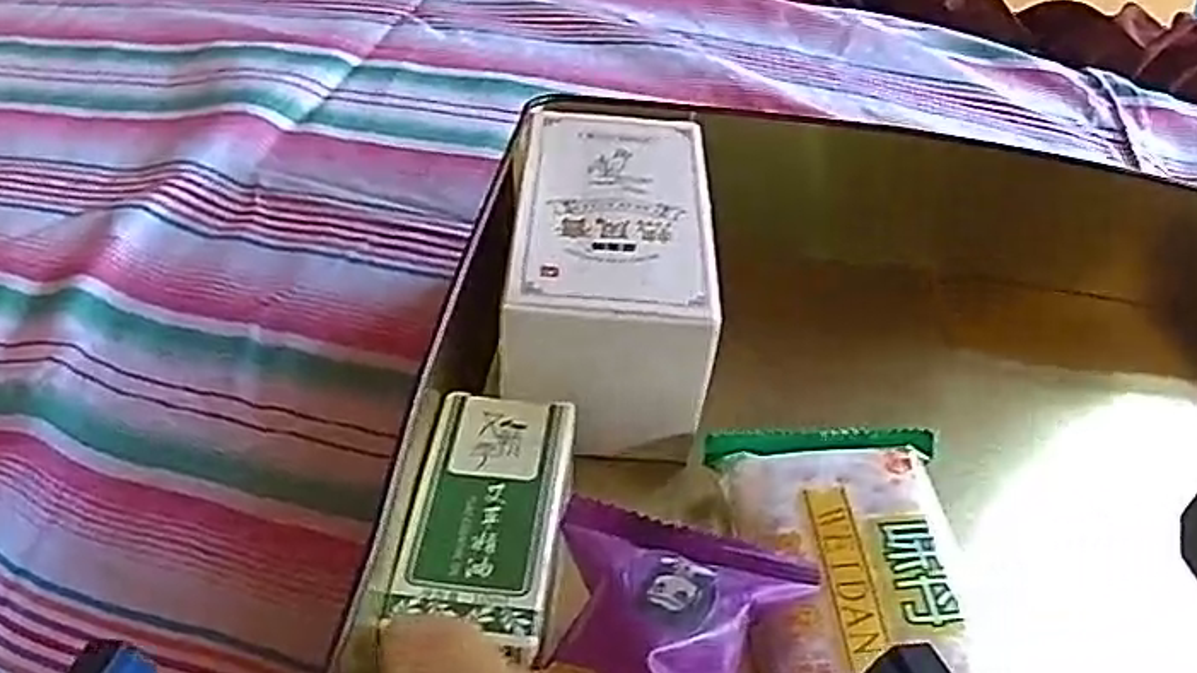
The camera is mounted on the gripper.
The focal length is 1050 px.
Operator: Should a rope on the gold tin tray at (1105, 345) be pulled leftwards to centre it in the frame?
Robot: yes
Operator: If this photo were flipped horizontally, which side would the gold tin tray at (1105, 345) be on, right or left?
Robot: left
